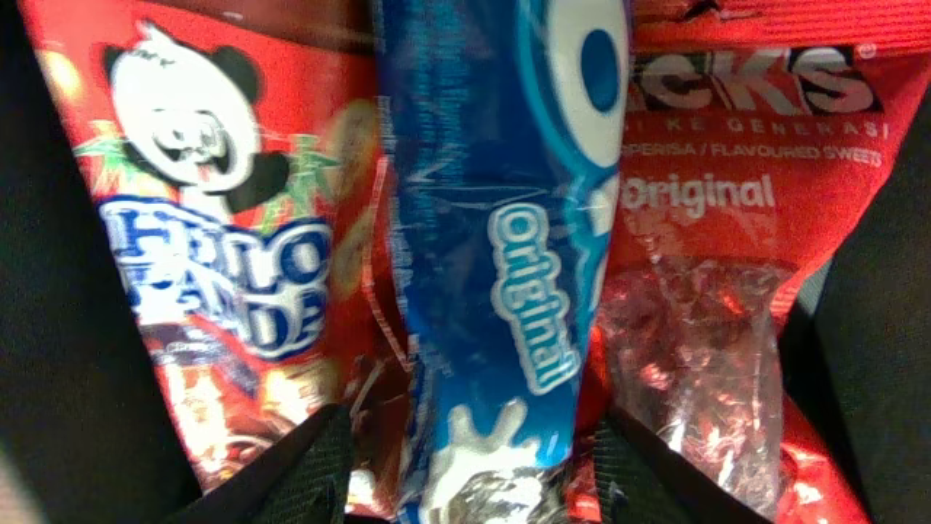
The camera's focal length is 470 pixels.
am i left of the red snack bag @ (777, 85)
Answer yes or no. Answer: yes
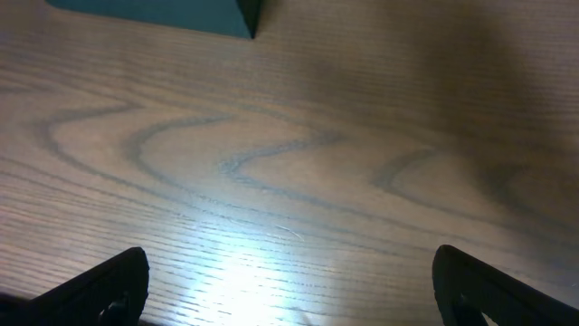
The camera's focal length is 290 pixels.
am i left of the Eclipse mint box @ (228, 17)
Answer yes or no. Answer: no
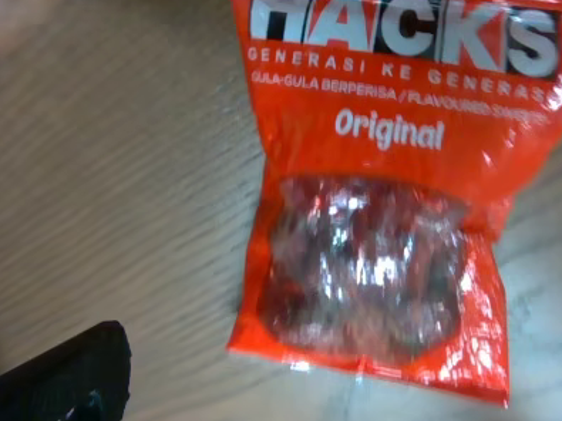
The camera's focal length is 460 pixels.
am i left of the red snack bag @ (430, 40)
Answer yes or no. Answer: yes
